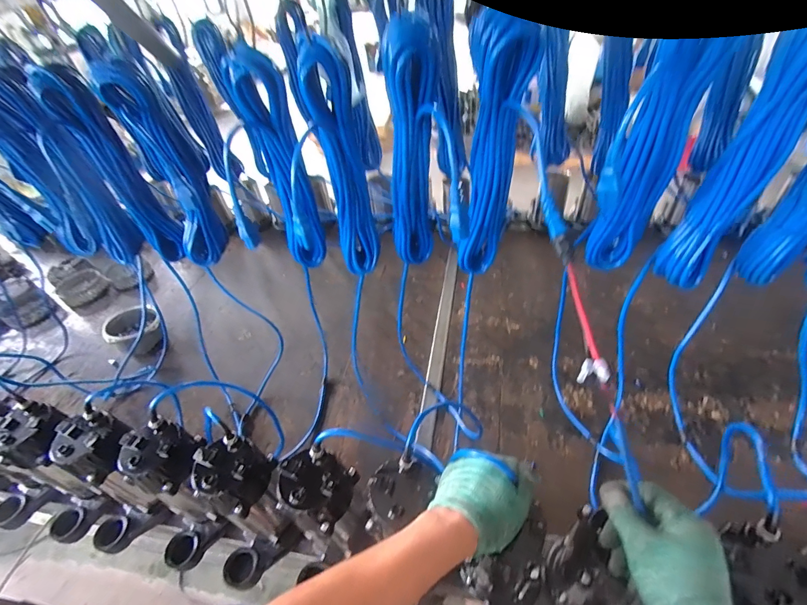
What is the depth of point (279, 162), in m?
0.545
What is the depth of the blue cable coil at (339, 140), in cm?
54.3
